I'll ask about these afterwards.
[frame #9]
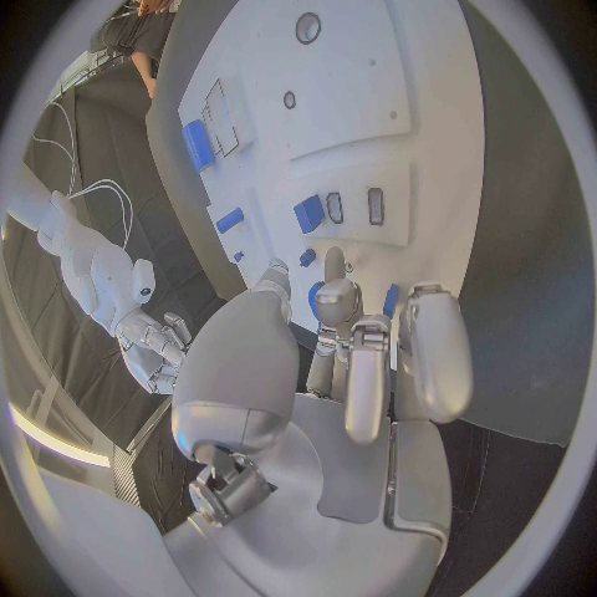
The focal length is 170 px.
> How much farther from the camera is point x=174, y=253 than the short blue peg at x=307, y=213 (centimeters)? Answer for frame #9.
~70.2 cm.
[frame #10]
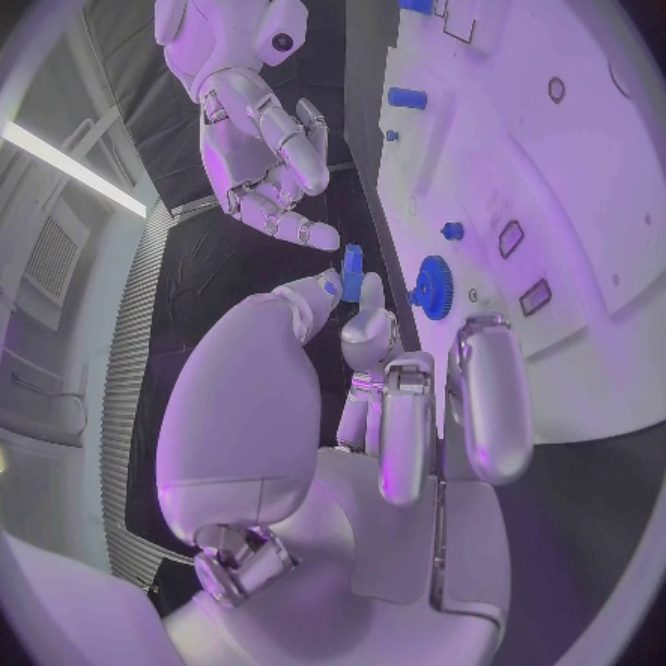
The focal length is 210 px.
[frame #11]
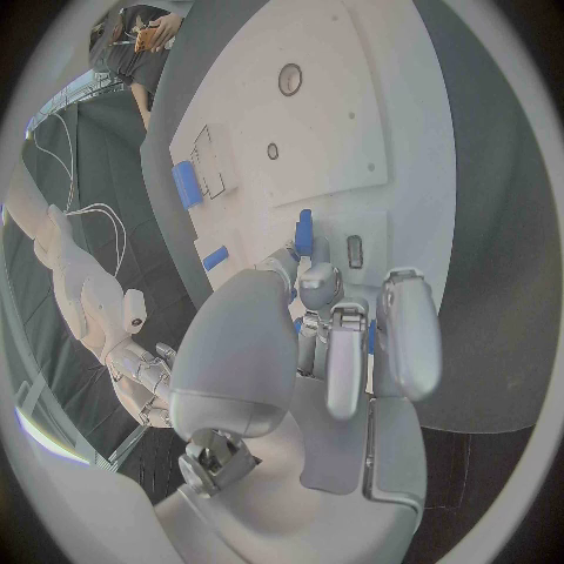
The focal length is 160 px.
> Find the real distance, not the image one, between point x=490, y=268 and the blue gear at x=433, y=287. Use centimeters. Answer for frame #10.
~7.4 cm.
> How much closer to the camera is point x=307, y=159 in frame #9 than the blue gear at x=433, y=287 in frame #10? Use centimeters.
6.7 cm.
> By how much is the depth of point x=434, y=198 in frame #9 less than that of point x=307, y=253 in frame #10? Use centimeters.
84.0 cm.
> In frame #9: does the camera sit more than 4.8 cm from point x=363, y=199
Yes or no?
Yes.
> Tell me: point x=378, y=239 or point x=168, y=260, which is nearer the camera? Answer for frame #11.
Point x=378, y=239.
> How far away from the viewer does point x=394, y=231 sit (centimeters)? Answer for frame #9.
~11.5 cm.
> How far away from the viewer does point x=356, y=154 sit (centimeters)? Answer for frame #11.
~9.0 cm.
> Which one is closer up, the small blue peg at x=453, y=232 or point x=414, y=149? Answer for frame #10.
The small blue peg at x=453, y=232.
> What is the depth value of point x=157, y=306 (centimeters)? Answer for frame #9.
~79.2 cm.
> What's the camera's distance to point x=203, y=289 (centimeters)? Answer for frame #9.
~100.9 cm.
